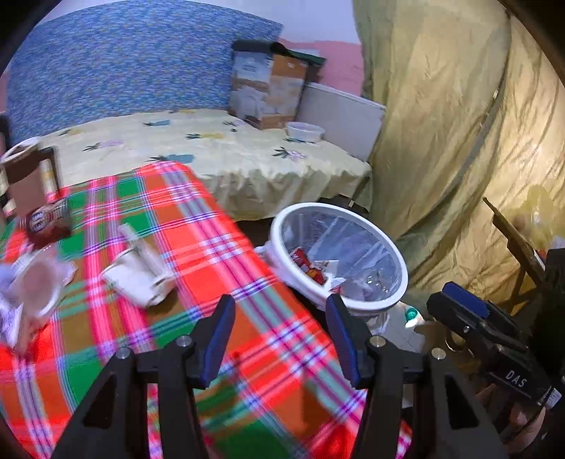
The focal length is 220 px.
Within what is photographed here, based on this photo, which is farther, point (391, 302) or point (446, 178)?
point (446, 178)

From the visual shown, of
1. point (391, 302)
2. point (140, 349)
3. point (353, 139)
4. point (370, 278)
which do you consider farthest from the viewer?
point (353, 139)

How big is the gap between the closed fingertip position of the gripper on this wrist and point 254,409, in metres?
0.103

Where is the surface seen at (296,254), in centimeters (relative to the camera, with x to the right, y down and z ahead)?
(3.1, 2.1, 39.3)

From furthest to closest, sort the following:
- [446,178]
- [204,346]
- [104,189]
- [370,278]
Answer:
[446,178]
[370,278]
[104,189]
[204,346]

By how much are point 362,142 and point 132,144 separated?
1134 mm

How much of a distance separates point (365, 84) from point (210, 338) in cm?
137.2

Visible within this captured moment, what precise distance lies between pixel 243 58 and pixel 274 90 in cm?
33.8

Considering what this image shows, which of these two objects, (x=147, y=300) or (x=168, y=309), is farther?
(x=168, y=309)

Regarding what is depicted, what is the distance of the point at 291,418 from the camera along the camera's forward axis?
13.8 cm

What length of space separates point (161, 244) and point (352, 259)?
360 millimetres

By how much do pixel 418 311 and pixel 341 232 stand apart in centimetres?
85.4

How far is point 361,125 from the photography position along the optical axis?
3.332ft

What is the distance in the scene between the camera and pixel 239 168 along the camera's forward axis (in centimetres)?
63.8

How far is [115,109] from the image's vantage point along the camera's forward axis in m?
0.826

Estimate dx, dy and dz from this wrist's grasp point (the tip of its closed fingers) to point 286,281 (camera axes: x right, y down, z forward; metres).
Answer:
(0.009, 0.013, 0.139)

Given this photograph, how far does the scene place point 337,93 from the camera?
1053mm

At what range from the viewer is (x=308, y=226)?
434mm

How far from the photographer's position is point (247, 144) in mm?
839

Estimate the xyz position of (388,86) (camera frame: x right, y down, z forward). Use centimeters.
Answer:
(55.6, -79.9, 78.7)

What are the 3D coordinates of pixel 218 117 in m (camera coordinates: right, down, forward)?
(-0.386, -0.795, 1.173)

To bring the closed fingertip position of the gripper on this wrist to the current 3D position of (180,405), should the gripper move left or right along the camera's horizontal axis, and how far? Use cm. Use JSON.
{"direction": "left", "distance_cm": 2.9}

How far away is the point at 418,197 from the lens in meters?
0.797

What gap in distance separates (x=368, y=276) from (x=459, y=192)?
2.209 ft

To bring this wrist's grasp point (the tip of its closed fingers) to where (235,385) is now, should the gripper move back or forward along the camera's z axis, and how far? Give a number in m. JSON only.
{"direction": "forward", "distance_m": 0.022}

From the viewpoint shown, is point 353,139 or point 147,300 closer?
point 147,300

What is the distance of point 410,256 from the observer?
0.852 metres
